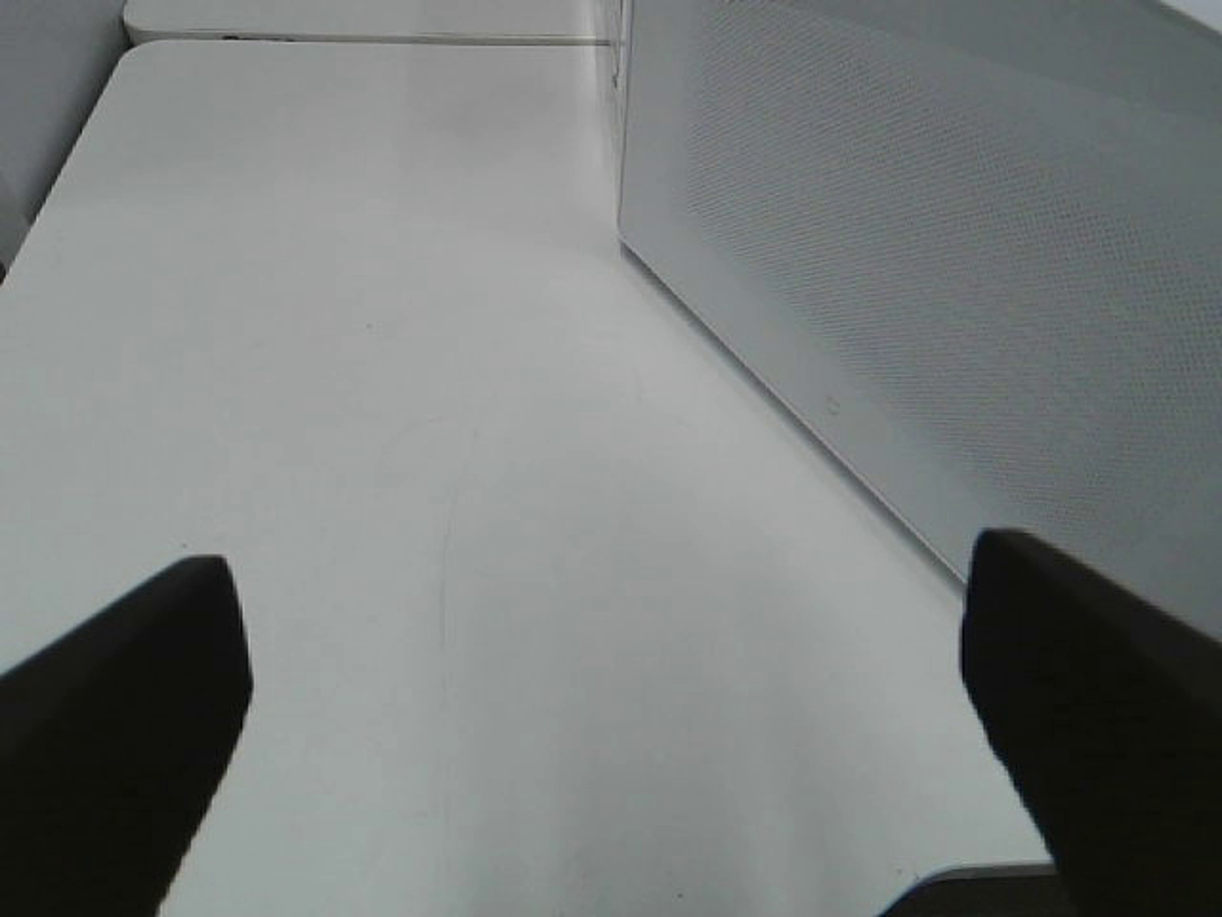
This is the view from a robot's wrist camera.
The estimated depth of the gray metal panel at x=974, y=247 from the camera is 12.8 inches.
